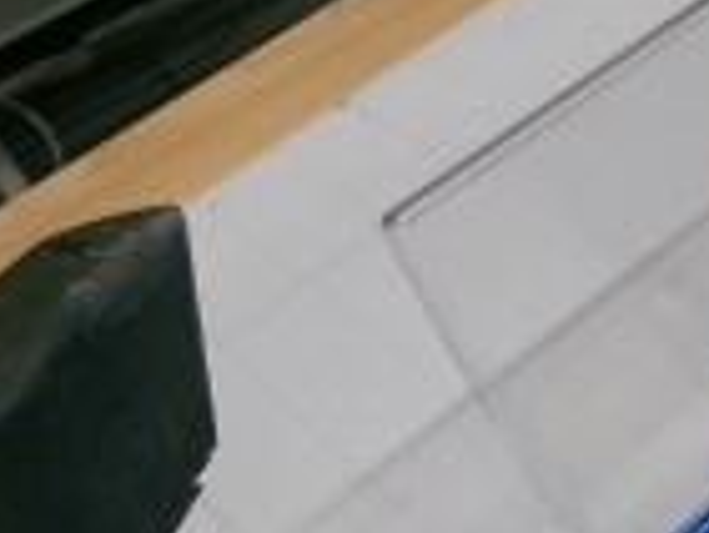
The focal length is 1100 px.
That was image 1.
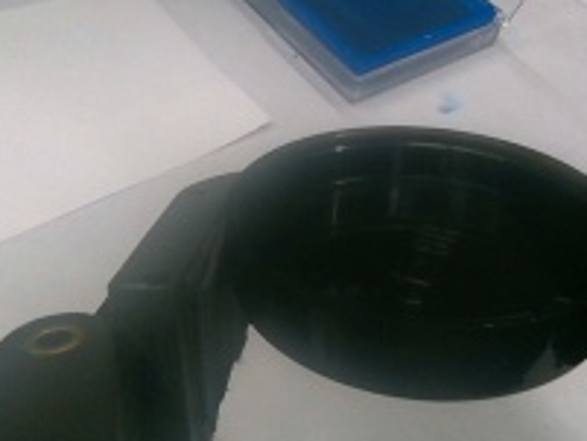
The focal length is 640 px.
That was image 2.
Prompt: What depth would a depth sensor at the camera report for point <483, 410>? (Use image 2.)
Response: around 0.176 m

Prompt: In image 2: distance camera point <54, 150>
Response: around 0.220 m

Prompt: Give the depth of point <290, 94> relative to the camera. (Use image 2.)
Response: around 0.248 m

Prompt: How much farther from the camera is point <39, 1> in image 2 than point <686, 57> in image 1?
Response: 0.077 m

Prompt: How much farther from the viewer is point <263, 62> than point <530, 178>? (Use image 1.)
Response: around 0.278 m

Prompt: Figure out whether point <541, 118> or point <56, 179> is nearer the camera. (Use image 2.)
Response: point <56, 179>

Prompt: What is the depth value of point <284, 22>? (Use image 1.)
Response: around 1.905 m

